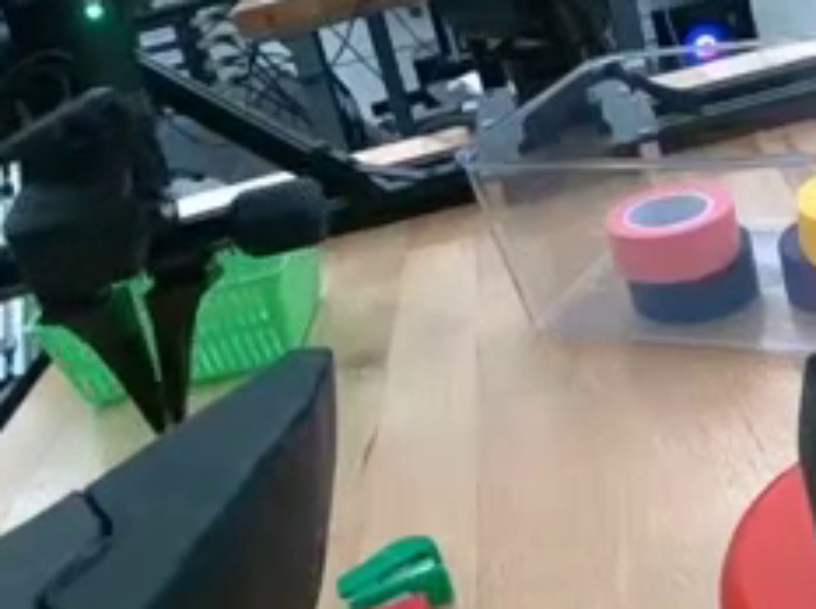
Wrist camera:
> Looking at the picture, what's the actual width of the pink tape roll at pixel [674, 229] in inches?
2 inches
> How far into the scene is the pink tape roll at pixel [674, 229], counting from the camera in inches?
19 inches
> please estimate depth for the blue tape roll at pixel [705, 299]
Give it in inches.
20 inches
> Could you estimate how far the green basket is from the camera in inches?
24 inches
